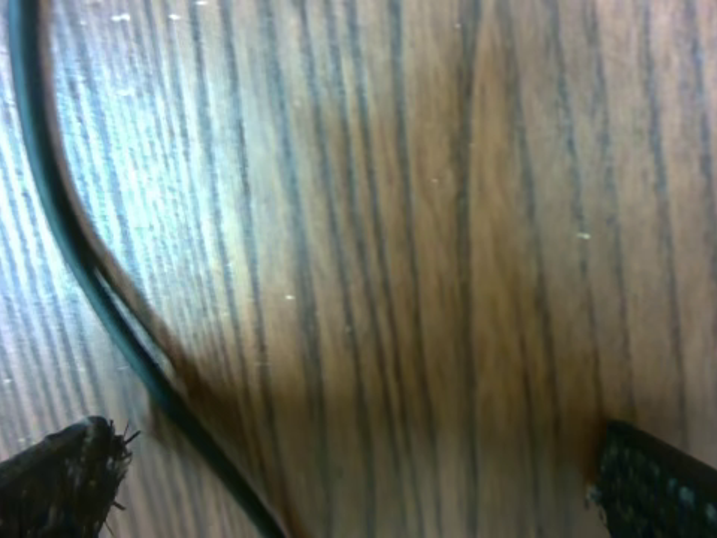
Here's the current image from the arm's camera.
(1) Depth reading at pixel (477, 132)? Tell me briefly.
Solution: Around 8.5 centimeters.
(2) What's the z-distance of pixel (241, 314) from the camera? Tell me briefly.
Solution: Roughly 9.9 centimeters.
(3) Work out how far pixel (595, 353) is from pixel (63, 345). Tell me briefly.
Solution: About 11.0 centimeters, straight-line.
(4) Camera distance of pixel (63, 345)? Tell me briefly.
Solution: Looks like 10.5 centimeters.
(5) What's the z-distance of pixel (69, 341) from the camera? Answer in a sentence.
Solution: The camera is 10.4 centimeters from pixel (69, 341).
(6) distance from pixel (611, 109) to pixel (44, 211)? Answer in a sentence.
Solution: I'd say 10.9 centimeters.
